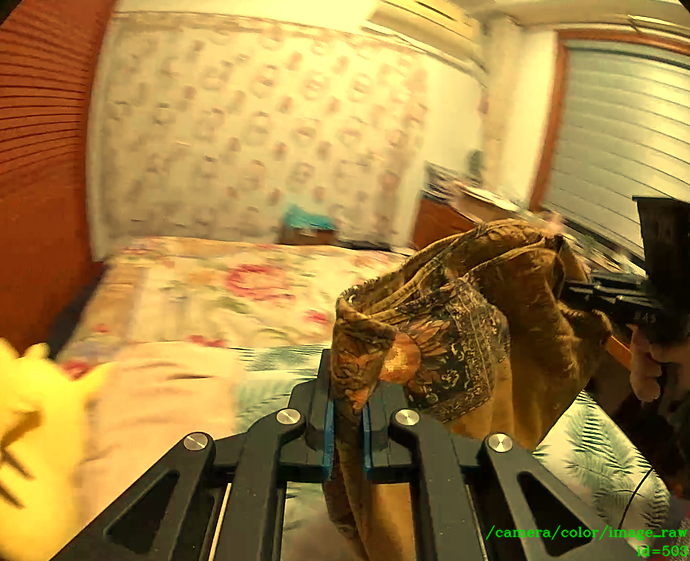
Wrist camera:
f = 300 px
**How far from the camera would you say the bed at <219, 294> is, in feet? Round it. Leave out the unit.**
3

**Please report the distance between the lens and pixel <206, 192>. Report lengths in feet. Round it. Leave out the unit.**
5

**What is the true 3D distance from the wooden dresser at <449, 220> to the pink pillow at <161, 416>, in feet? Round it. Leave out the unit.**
7

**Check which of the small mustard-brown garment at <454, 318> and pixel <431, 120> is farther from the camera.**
pixel <431, 120>

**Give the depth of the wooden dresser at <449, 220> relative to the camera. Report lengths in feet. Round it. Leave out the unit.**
6

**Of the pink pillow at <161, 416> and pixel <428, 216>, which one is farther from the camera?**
pixel <428, 216>

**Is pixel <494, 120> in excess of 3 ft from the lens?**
Yes

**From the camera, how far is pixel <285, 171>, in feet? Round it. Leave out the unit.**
6

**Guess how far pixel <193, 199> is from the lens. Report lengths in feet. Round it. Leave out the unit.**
5

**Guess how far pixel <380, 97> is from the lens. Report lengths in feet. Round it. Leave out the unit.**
6

